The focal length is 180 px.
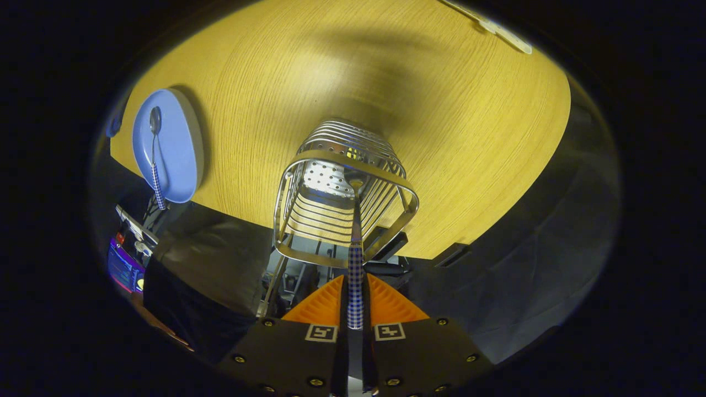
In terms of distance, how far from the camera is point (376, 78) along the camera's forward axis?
12.8cm

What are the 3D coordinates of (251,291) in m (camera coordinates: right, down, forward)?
(-0.256, 0.238, 0.335)

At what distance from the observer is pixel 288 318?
0.244ft

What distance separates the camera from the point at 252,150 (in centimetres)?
18.1

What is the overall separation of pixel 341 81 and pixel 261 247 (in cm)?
46.7

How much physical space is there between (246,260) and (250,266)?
0.061ft

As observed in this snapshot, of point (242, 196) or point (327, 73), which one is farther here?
point (242, 196)

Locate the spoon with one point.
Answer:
(155, 121)

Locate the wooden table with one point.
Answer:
(441,138)

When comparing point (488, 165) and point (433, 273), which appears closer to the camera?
point (488, 165)

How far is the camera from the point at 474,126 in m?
0.155

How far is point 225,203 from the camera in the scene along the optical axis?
0.786 feet

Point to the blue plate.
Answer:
[176, 149]

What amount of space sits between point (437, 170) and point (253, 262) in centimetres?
45.3

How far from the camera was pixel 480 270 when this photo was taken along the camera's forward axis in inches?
23.80

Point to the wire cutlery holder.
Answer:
(345, 198)

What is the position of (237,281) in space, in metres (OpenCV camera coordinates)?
(-0.272, 0.198, 0.310)

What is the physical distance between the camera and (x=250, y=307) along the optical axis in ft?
1.011

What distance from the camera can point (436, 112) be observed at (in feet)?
0.492

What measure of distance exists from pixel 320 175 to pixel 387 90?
0.122 meters

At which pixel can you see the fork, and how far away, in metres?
(355, 275), 0.123 metres

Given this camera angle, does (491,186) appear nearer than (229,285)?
Yes
